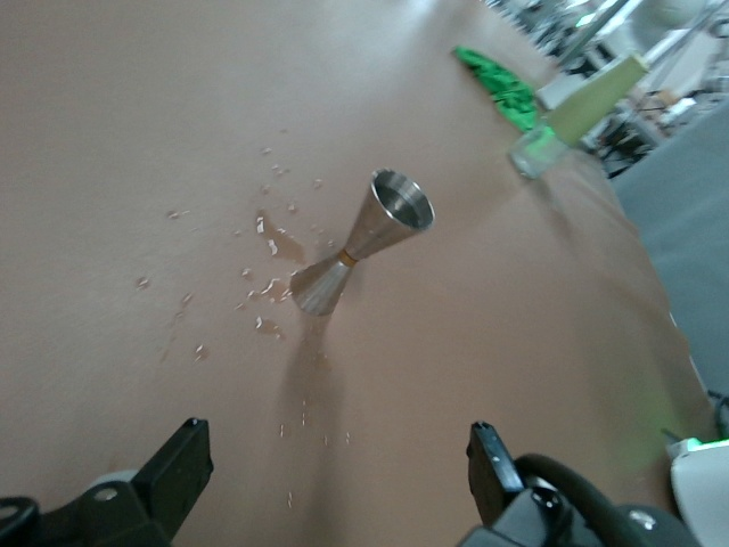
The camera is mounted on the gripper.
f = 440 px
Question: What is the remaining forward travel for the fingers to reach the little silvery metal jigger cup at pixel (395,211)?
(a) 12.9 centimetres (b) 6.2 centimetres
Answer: a

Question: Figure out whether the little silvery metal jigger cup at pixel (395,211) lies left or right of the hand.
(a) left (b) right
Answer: b

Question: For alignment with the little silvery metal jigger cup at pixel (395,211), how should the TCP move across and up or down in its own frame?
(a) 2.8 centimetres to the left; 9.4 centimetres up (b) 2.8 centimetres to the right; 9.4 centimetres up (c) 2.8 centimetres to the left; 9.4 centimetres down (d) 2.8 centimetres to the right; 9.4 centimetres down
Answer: b

